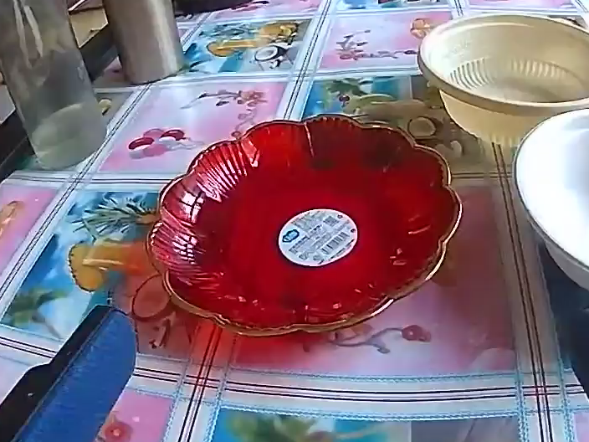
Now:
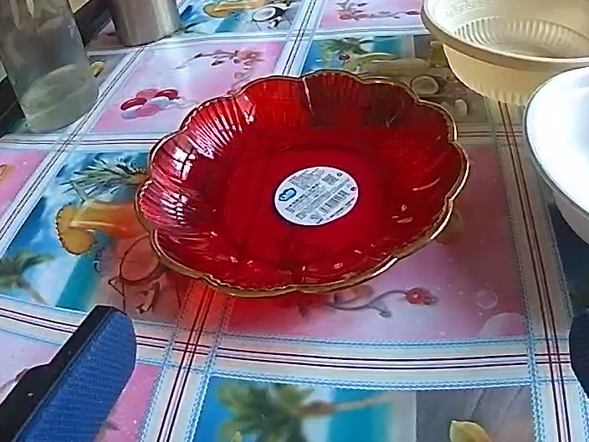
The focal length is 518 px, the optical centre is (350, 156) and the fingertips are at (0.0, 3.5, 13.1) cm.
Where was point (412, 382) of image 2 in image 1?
[407, 413]
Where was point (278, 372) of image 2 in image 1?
[283, 404]
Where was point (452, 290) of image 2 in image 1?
[445, 327]
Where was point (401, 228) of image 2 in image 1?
[397, 270]
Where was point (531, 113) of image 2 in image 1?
[521, 158]
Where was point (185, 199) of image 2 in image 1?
[195, 241]
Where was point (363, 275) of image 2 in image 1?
[362, 315]
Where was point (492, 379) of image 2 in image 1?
[482, 410]
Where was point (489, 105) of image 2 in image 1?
[483, 146]
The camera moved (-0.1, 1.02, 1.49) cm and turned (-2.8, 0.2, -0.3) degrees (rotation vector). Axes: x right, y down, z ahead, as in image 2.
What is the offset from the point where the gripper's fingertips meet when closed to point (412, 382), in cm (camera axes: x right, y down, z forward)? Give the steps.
Match in image 1: (407, 413)
Lens distortion: too large to triangulate
Depth ≈ 18.3 cm
Right of the camera ≈ 2.4 cm
Down from the camera ≈ 8.6 cm
Offset = (right, down, depth) - fingertips = (2.4, 8.6, 18.3) - (0.0, 3.5, 13.1) = (2.4, 5.1, 5.2) cm
Between the fingers? no
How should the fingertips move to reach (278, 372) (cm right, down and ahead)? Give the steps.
Match in image 1: (283, 404)
Lens distortion: too large to triangulate
Depth ≈ 19.1 cm
Right of the camera ≈ -2.8 cm
Down from the camera ≈ 8.5 cm
Offset = (right, down, depth) - fingertips = (-2.8, 8.5, 19.1) - (0.0, 3.5, 13.1) = (-2.8, 5.0, 6.0) cm
Between the fingers? no
